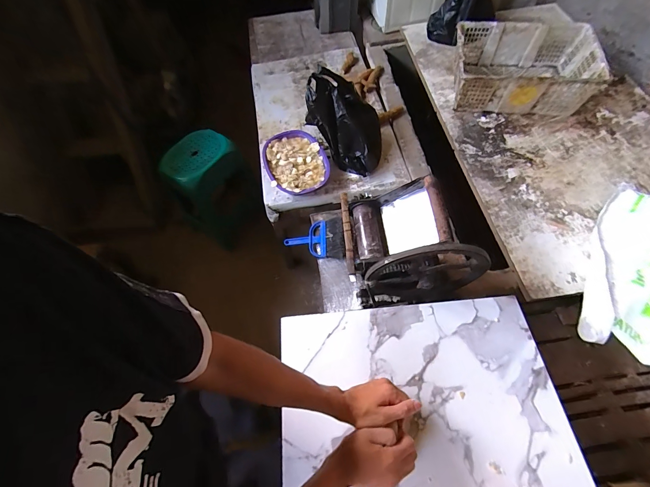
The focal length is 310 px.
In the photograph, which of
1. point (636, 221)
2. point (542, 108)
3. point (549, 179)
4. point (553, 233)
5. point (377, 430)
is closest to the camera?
point (377, 430)

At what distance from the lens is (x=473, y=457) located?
0.52 metres

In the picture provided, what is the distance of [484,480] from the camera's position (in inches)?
19.81

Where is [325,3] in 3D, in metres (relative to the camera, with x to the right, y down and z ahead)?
(0.002, -1.247, 1.574)

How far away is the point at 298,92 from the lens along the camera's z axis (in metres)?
1.39

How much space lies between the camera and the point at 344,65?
148.8 cm

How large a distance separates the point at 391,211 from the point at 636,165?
2.734ft

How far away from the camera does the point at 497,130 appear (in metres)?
1.17

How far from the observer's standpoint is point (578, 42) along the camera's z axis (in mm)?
1217

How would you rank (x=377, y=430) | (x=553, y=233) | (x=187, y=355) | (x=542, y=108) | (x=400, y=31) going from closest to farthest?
1. (x=187, y=355)
2. (x=377, y=430)
3. (x=553, y=233)
4. (x=542, y=108)
5. (x=400, y=31)

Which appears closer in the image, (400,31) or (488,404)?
(488,404)

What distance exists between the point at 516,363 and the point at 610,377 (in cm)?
59.2

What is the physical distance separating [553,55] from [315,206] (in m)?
1.20

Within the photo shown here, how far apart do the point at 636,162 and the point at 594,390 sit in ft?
2.53

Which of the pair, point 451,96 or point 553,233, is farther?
point 451,96

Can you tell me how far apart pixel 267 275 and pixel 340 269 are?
802 millimetres

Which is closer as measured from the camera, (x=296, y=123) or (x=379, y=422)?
(x=379, y=422)

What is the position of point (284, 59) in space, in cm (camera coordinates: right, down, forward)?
(-20.6, -93.5, 153.3)

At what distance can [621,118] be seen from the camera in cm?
115.0

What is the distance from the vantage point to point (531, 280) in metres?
0.88

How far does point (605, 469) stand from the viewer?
2.677ft

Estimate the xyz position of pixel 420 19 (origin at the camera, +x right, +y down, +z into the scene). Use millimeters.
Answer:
(468, -1107, 1505)

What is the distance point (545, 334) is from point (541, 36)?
1.16 meters
